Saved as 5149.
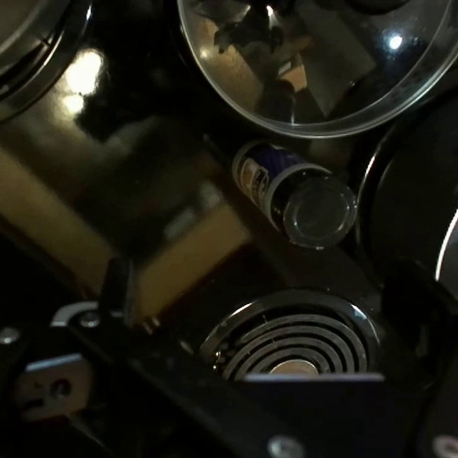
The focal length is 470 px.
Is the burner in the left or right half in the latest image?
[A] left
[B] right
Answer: [B]
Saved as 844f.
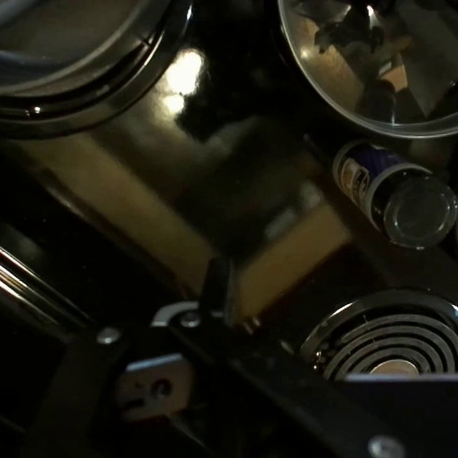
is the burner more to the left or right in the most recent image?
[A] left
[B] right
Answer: [B]
